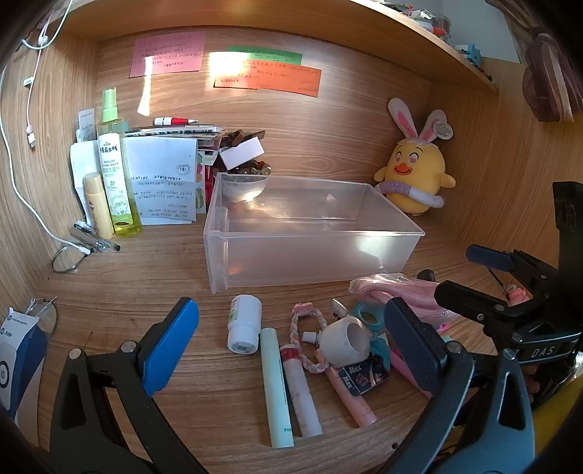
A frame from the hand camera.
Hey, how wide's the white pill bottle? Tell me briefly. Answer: Roughly 0.028 m.
